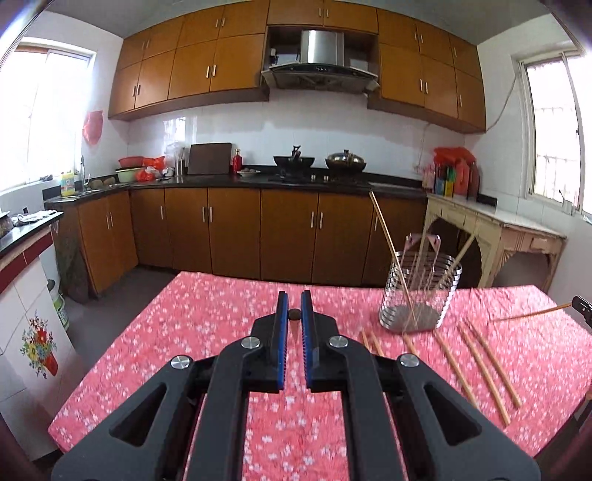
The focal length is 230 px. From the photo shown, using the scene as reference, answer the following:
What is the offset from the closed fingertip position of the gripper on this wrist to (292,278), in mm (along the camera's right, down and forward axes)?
(-20, 239, 1519)

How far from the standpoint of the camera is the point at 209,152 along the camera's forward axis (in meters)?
1.834

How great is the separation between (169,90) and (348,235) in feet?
6.080

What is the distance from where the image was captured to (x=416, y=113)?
1549 millimetres

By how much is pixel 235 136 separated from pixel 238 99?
0.345m

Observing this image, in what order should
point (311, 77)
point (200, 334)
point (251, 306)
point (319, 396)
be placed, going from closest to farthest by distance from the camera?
point (319, 396) → point (200, 334) → point (251, 306) → point (311, 77)

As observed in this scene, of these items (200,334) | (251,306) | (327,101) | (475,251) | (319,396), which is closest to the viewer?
(319,396)

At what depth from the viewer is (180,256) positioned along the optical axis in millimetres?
1629

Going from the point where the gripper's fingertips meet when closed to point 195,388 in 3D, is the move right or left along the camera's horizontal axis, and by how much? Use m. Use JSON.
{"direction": "left", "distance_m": 0.029}

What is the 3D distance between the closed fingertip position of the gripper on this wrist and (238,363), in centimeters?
7.4

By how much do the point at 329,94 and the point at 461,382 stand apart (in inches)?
82.54

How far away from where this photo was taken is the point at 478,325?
0.355 m

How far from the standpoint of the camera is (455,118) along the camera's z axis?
136.4cm

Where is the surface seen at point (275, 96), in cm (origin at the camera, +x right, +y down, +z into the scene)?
(-17.4, -126.6, 172.1)

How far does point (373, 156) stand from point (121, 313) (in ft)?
7.506

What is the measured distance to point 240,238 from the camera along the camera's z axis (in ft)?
5.101

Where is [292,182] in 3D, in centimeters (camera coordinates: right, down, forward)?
(-2.3, -38.1, 146.7)

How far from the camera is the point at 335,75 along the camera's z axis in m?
1.299

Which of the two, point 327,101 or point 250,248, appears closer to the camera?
point 250,248

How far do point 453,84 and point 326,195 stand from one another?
1559mm

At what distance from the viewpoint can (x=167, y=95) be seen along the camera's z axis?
4.544 feet

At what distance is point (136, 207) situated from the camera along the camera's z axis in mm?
1502

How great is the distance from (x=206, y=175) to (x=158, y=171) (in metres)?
0.555

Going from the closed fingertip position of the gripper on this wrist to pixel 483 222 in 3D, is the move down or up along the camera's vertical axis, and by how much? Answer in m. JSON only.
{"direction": "up", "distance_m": 0.117}

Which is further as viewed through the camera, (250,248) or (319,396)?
(250,248)

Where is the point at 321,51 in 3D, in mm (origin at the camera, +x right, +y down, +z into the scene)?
(201, -1455, 1304)

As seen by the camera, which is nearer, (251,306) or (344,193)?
(251,306)
